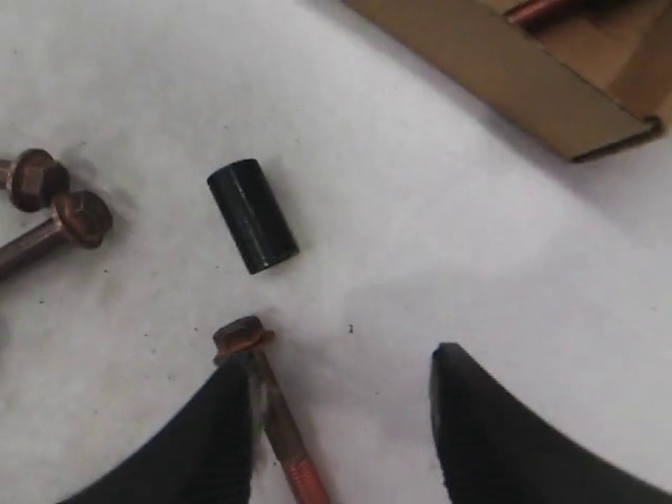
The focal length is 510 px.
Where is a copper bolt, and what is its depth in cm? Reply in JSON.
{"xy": [34, 177], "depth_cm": 14.9}
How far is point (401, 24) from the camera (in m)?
0.15
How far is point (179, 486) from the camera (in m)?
0.07
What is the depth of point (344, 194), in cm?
16.2
